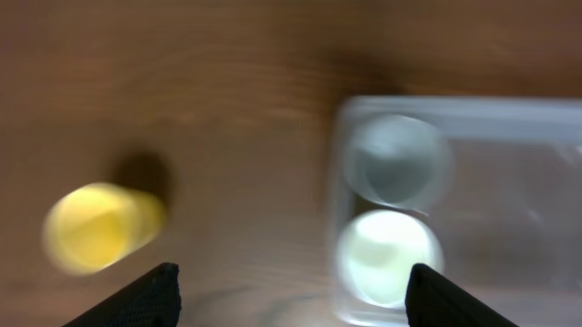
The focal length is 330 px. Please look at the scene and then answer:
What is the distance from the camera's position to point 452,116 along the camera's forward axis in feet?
0.934

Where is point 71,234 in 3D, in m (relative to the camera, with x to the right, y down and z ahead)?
(-0.202, 0.066, 0.300)

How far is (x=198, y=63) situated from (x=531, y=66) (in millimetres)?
374

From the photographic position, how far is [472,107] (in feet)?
0.902

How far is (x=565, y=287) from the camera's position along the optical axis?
0.339 m

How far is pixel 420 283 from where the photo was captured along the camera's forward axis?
86 mm

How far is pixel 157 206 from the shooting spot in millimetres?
364

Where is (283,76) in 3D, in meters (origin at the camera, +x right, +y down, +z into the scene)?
(-0.009, -0.098, 0.375)

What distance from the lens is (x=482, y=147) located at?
356 mm

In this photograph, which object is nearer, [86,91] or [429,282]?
[429,282]

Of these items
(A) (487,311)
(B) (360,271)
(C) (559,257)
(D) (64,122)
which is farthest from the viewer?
(D) (64,122)

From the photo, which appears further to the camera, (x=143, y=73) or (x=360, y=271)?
(x=143, y=73)

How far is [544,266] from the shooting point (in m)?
0.342

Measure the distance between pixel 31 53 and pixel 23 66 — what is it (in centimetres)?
1.9

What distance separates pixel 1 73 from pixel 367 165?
1.465 ft

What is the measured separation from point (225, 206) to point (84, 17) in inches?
11.33

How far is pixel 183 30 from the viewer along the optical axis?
387mm

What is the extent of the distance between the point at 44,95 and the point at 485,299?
553 millimetres

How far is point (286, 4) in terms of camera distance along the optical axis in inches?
15.02

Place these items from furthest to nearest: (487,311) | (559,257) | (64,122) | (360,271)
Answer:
1. (64,122)
2. (559,257)
3. (360,271)
4. (487,311)

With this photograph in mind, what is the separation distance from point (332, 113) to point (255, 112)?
8.7cm

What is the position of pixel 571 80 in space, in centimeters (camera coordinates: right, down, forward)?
(30.8, -9.1, 35.7)

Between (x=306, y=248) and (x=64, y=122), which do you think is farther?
(x=64, y=122)
